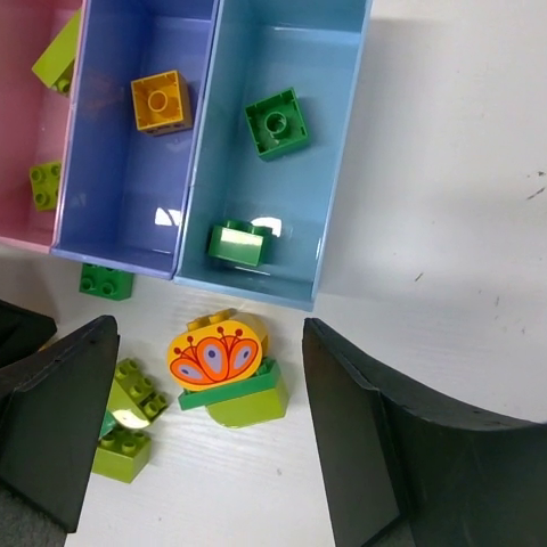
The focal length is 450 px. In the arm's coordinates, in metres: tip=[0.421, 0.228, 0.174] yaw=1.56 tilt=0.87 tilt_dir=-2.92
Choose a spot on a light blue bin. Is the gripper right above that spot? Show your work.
Light blue bin: at (275, 46)
Spot straight below the gripper: (255, 303)
Gap right in the image ~ -0.002 m
Gap up in the image ~ 0.158 m
Image right, in the arm's axes = (cos(yaw), sin(yaw)) = (cos(1.56), sin(1.56)) = (0.011, 1.000)
Image up, in the arm's axes = (-sin(yaw), cos(yaw)) = (-1.000, 0.011)
Move = gap right * image right + gap up * image up = -0.002 * (0.011, 1.000) + 0.158 * (-1.000, 0.011) = (-0.158, 0.000) m
New position = tip + move = (0.421, 0.228) + (-0.158, 0.000) = (0.263, 0.228) m
Length of the move = sqrt((-0.158)**2 + 0.000**2) = 0.158 m
Lined up (within 0.02 m)? 0.158 >= 0.02, so no
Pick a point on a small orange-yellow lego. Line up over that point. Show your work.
Small orange-yellow lego: at (161, 96)
Spot straight below the gripper: (255, 303)
Gap right in the image ~ -0.072 m
Gap up in the image ~ 0.125 m
Image right, in the arm's axes = (cos(yaw), sin(yaw)) = (cos(1.56), sin(1.56)) = (0.011, 1.000)
Image up, in the arm's axes = (-sin(yaw), cos(yaw)) = (-1.000, 0.011)
Move = gap right * image right + gap up * image up = -0.072 * (0.011, 1.000) + 0.125 * (-1.000, 0.011) = (-0.126, -0.071) m
New position = tip + move = (0.421, 0.228) + (-0.126, -0.071) = (0.295, 0.157) m
Length of the move = sqrt((-0.126)**2 + (-0.071)**2) = 0.145 m
Lined up before moving (within 0.02 m)? 0.145 >= 0.02, so no
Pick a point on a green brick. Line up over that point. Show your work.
Green brick: at (103, 282)
Spot straight below the gripper: (255, 303)
Gap right in the image ~ -0.117 m
Gap up in the image ~ 0.006 m
Image right, in the arm's axes = (cos(yaw), sin(yaw)) = (cos(1.56), sin(1.56)) = (0.011, 1.000)
Image up, in the arm's axes = (-sin(yaw), cos(yaw)) = (-1.000, 0.011)
Move = gap right * image right + gap up * image up = -0.117 * (0.011, 1.000) + 0.006 * (-1.000, 0.011) = (-0.007, -0.117) m
New position = tip + move = (0.421, 0.228) + (-0.007, -0.117) = (0.414, 0.111) m
Length of the move = sqrt((-0.007)**2 + (-0.117)**2) = 0.117 m
Lined up before moving (within 0.02 m)? 0.117 >= 0.02, so no
